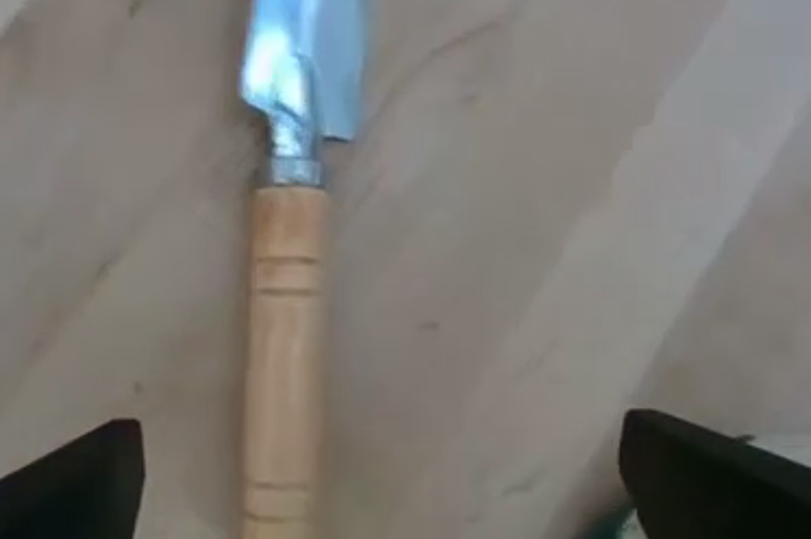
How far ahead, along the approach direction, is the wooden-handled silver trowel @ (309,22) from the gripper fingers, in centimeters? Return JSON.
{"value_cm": 6.7}
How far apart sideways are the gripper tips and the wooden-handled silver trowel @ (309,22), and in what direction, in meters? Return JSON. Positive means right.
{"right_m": -0.011}
